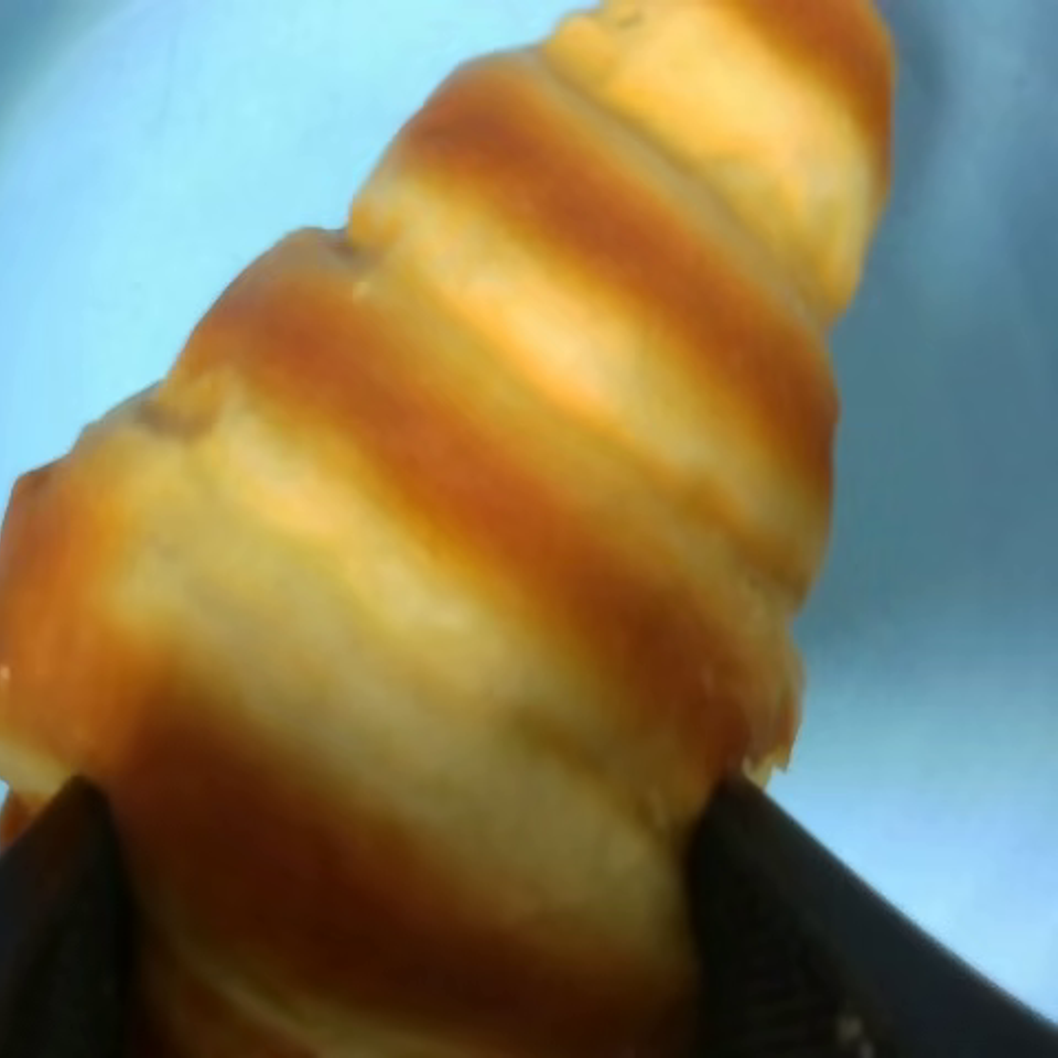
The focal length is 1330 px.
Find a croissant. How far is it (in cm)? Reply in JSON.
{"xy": [400, 611], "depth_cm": 9.8}
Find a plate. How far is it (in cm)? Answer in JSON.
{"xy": [56, 175], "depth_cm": 18.2}
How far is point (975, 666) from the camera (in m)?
0.196
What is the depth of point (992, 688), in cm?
19.6
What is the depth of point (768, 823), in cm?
10.0
